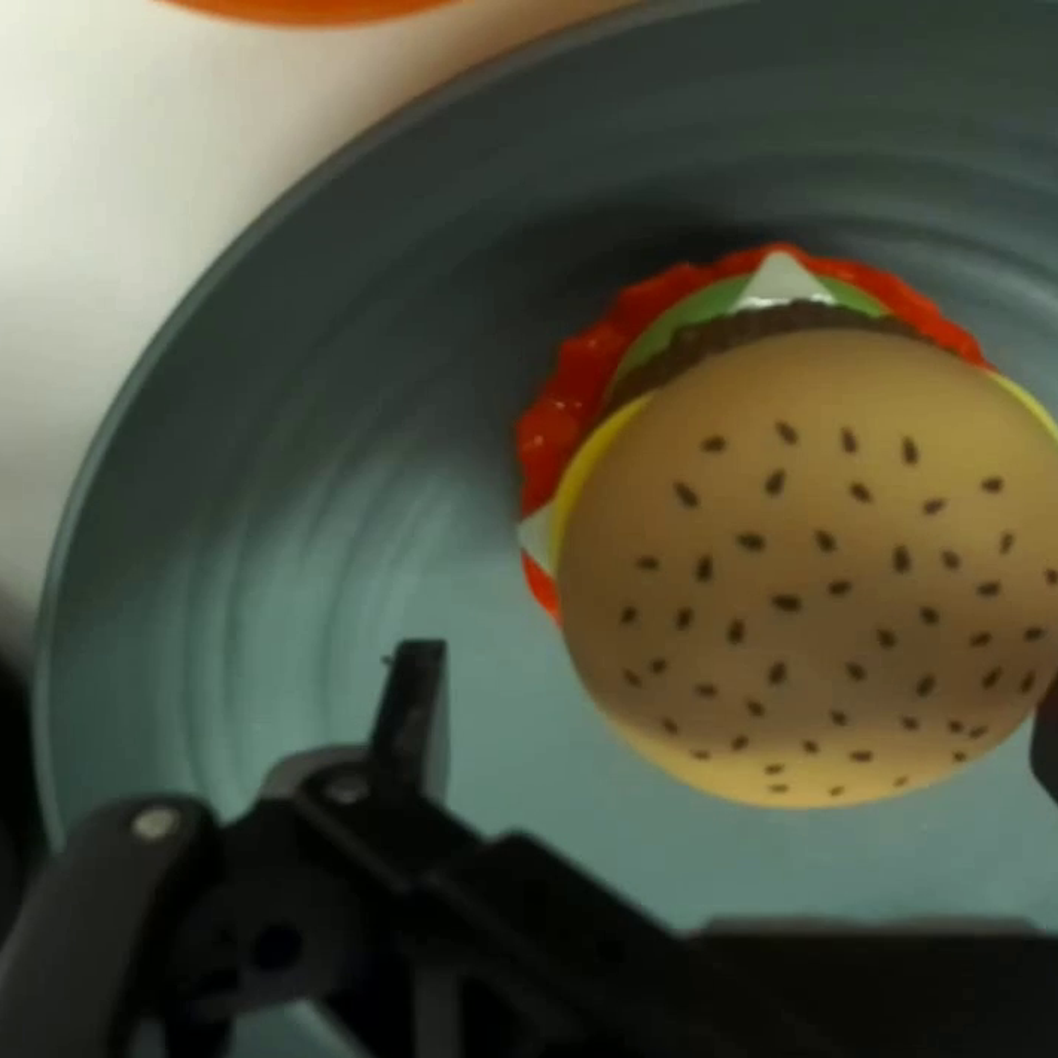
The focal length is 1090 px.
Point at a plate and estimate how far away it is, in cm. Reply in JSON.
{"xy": [255, 520], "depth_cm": 18.5}
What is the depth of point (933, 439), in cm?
12.4
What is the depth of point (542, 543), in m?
0.164
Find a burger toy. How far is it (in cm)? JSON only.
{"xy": [829, 581], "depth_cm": 12.6}
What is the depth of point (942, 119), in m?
0.155
